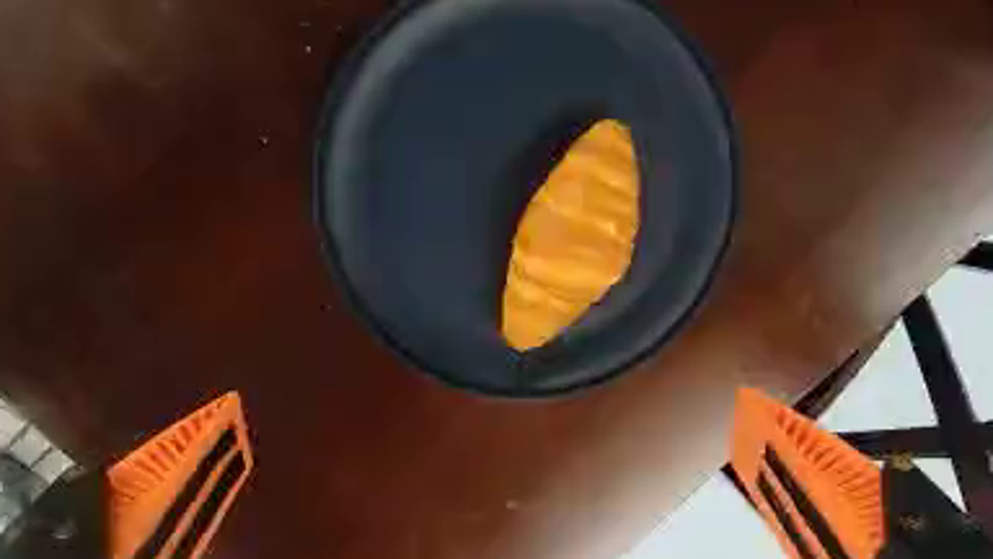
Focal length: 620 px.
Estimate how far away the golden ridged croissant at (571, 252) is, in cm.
36.6
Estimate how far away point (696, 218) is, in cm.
38.7
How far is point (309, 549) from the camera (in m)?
0.418
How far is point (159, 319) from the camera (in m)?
0.385
